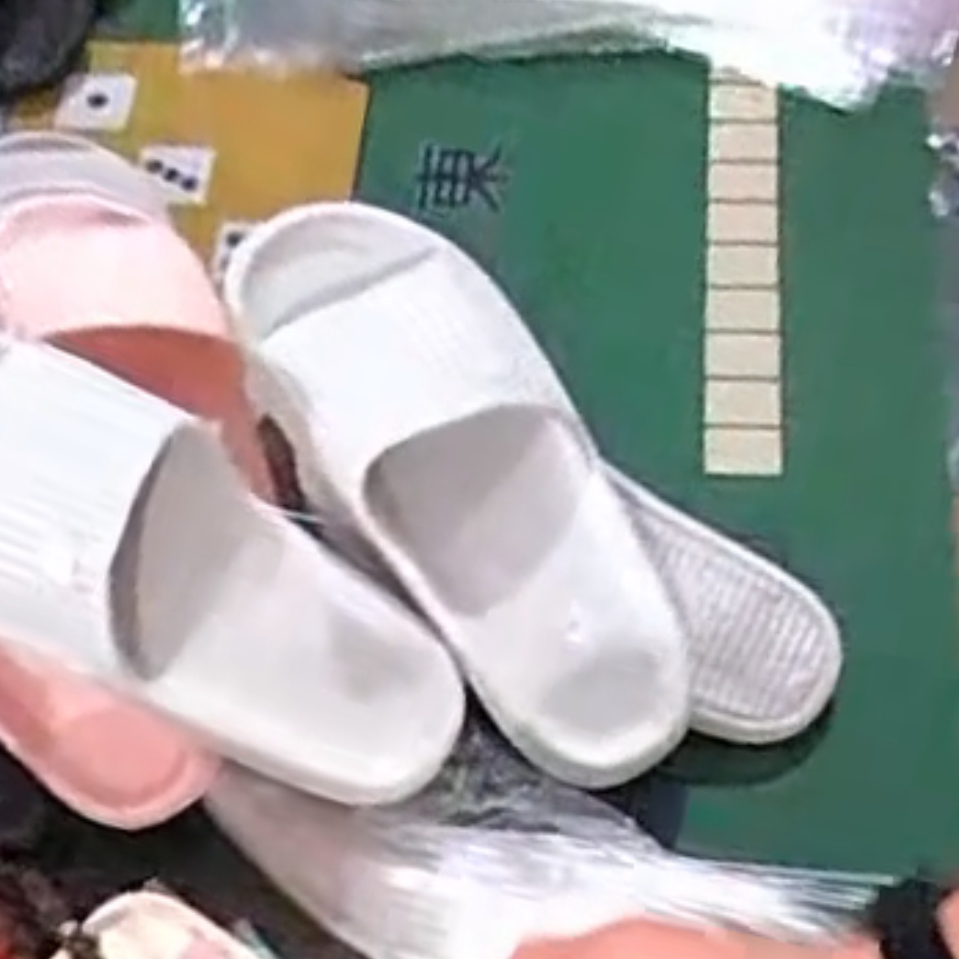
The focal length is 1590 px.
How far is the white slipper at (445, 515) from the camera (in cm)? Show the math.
Edge pixels: (300, 206), (627, 783)
True size parallel to the image plane ≈ 28.8 cm
Size in pixels = √((627 - 300)² + (783 - 206)²) = 663 px
Depth = focal length × true size / size in pixels = 1590 × 28.8 / 663 = 69.1 cm
